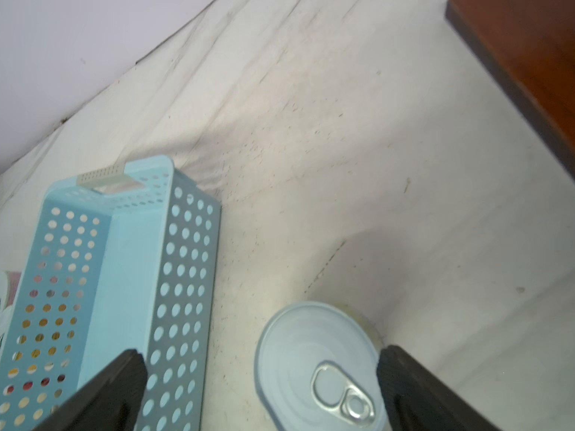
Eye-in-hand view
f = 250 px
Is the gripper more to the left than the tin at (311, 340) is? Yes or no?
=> yes
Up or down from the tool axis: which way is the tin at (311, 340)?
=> down
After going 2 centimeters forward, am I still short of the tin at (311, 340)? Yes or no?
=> yes
